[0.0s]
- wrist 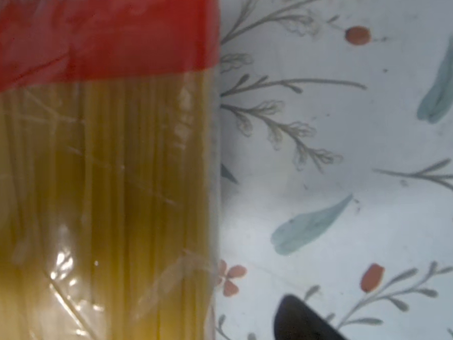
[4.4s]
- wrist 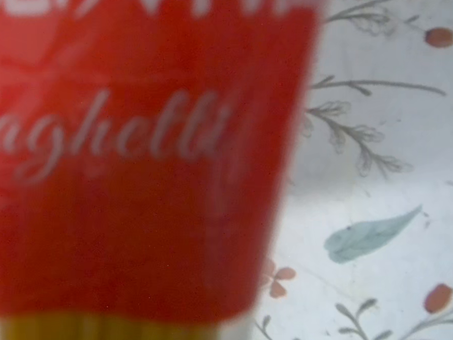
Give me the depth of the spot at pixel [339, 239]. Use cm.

14.5 cm

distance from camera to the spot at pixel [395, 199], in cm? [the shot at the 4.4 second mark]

14.2 cm

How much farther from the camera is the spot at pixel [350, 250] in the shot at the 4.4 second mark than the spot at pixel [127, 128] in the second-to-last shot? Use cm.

6.8 cm

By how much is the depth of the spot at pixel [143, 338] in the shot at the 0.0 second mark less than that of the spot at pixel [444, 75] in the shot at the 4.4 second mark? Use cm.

2.8 cm

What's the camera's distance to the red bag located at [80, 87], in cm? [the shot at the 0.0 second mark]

7.3 cm

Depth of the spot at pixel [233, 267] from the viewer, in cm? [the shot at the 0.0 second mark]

14.2 cm

